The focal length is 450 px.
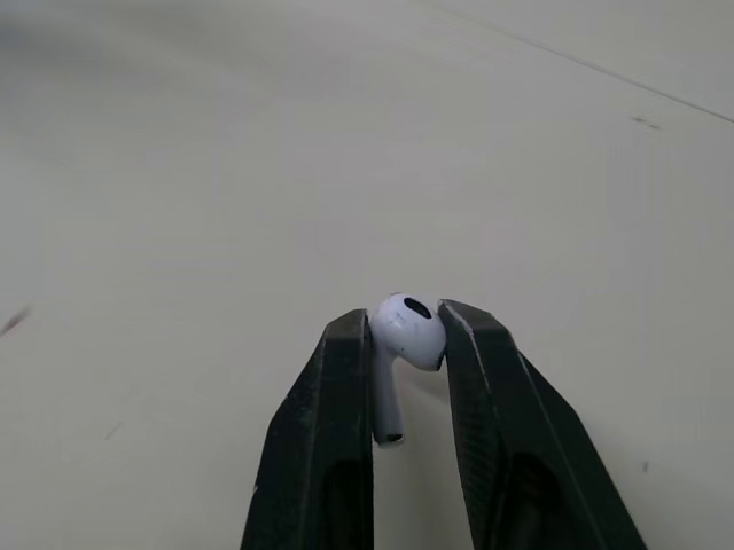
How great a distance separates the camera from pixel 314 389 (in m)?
0.069

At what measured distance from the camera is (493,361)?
0.233 feet

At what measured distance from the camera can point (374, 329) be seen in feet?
0.303

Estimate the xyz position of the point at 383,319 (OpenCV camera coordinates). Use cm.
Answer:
(0.3, 0.9, 9.2)

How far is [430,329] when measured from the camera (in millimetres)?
90

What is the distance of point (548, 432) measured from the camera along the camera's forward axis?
2.44 inches

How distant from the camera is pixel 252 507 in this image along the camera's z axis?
0.184 feet

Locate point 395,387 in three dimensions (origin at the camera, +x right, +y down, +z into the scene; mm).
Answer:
(5, 22, 90)

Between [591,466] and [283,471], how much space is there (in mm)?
42

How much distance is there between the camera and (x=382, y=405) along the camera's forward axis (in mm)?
86

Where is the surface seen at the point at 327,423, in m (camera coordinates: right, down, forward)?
(-0.006, 0.021, 0.064)

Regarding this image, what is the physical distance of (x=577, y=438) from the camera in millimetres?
62

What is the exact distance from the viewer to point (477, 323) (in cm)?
8.2
